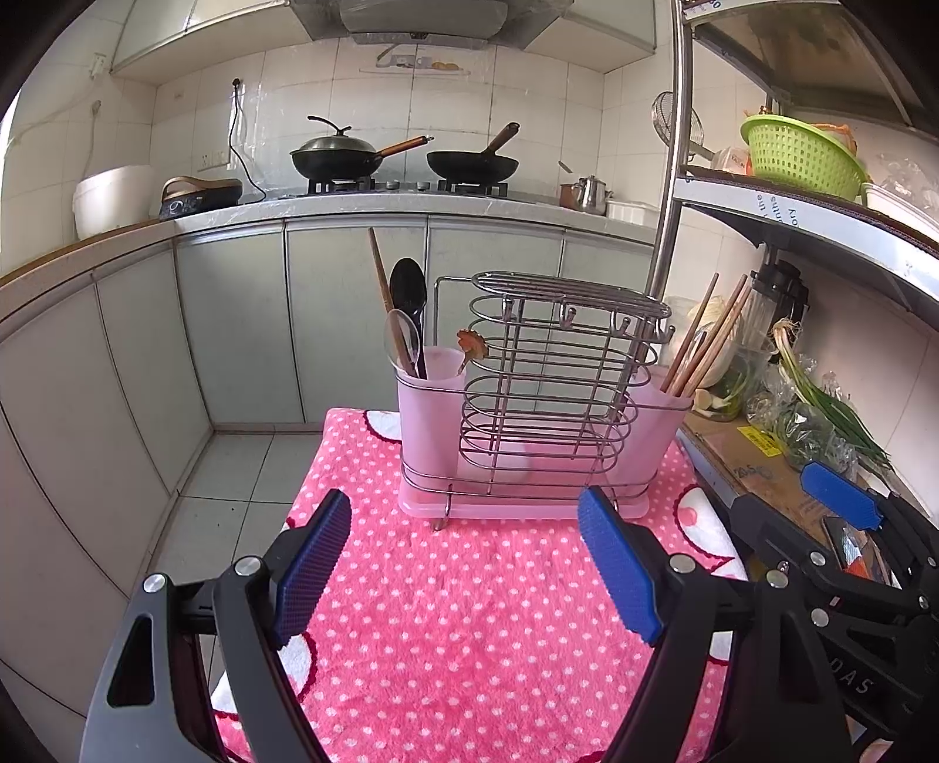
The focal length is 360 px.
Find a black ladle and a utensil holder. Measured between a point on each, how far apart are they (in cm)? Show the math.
Black ladle: at (409, 287), depth ≈ 29.2 cm
Utensil holder: at (428, 404), depth ≈ 28.5 cm
Gap across the image ≈ 10.0 cm
Depth gap = 29.2 - 28.5 = 0.7 cm
Straight-line distance = sqrt(gap across the image^2 + depth gap^2) = sqrt(10.0^2 + 0.7^2) = 10.0 cm
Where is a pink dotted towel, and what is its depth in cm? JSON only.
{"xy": [480, 642], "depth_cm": 24.8}
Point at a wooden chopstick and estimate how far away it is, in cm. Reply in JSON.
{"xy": [692, 329], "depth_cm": 29.7}
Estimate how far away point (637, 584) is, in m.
0.07
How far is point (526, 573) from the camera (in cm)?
30.9
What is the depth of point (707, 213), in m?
0.50
